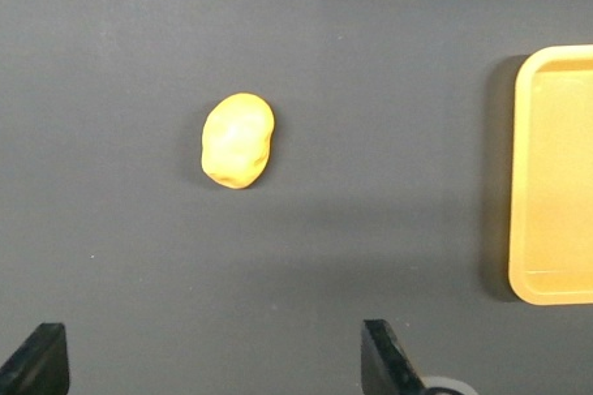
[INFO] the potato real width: 6.8 cm.
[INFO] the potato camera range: 46.9 cm.
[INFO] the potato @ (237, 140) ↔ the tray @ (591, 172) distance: 37.4 cm.
